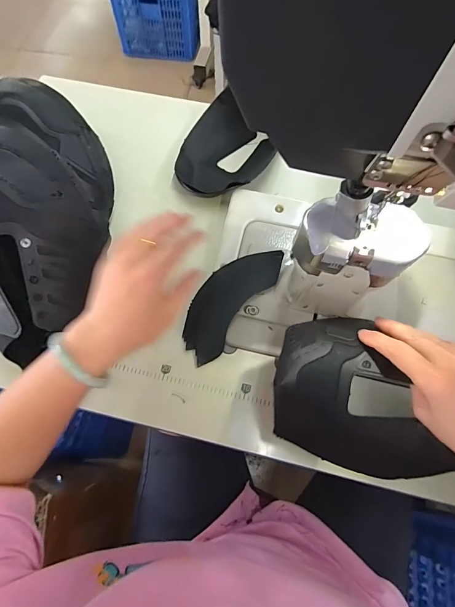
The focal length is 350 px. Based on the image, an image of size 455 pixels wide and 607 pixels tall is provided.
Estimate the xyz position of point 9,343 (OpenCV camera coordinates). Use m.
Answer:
(-0.234, 0.043, 0.371)

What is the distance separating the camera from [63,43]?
2059mm

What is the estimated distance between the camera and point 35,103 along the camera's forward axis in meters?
0.394

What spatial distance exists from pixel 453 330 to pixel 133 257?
16.39 inches

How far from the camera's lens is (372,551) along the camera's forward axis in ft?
1.738

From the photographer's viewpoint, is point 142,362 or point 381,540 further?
point 381,540

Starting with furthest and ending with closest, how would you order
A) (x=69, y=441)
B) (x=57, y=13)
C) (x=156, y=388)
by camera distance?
1. (x=57, y=13)
2. (x=69, y=441)
3. (x=156, y=388)

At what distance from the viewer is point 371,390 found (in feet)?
1.324

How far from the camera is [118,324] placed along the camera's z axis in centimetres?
30.2

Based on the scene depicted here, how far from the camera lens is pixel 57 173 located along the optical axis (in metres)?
0.364

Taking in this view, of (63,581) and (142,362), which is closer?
(63,581)

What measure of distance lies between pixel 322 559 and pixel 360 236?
413 millimetres

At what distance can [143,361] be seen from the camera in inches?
16.58

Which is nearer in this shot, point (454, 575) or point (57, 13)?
point (454, 575)

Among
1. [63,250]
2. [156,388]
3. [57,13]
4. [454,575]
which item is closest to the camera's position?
[63,250]

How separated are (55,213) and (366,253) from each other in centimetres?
29.6

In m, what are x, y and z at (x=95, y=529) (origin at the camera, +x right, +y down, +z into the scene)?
(-0.229, 0.392, 0.602)

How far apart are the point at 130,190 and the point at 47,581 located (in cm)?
45.8

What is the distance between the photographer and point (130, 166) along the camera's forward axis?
1.762 ft

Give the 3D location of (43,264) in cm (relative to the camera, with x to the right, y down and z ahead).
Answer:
(-18.8, -4.0, 35.3)

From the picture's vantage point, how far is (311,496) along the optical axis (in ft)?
1.943

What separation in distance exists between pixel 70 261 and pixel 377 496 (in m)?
0.575

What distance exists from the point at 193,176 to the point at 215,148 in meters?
0.060
